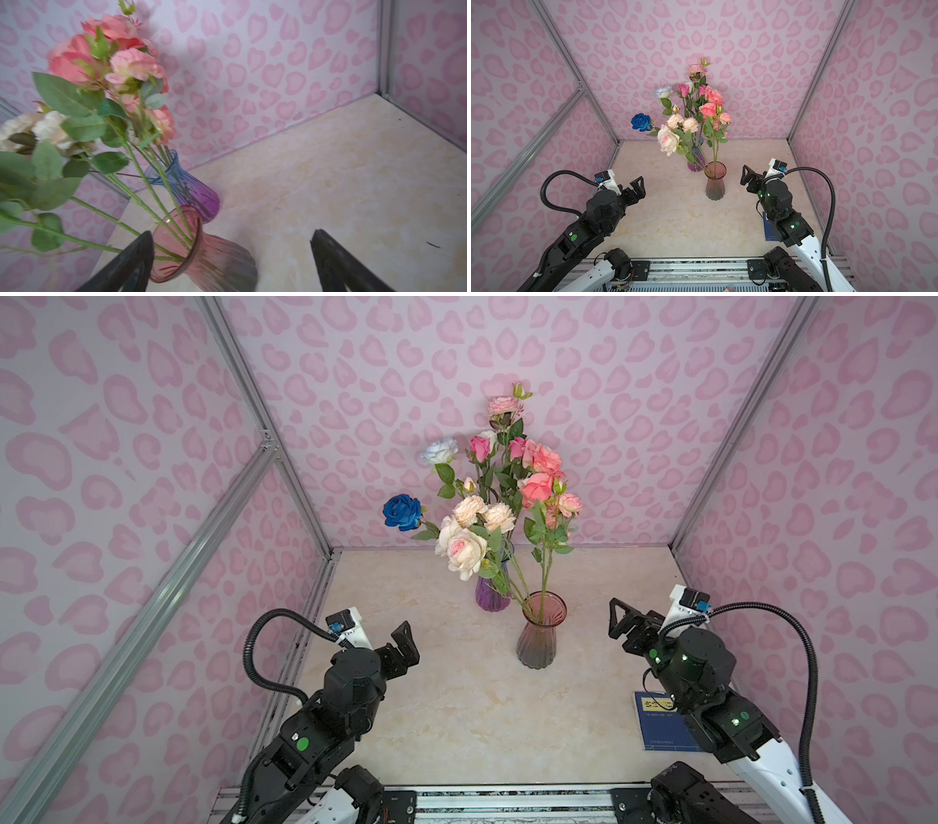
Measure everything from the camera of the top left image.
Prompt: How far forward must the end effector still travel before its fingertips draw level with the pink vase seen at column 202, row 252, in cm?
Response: 8.5 centimetres

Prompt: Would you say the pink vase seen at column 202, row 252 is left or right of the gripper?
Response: left

